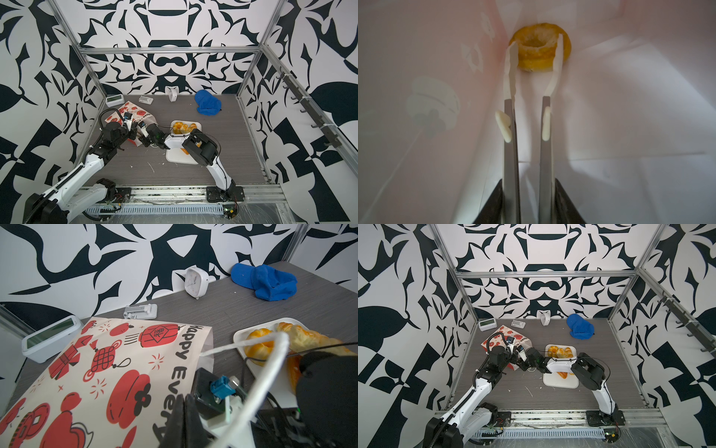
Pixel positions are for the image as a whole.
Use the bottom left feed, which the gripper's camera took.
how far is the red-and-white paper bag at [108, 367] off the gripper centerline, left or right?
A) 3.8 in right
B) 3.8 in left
B
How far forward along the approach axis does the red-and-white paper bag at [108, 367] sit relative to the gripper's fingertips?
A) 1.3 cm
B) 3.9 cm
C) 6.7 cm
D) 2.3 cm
C
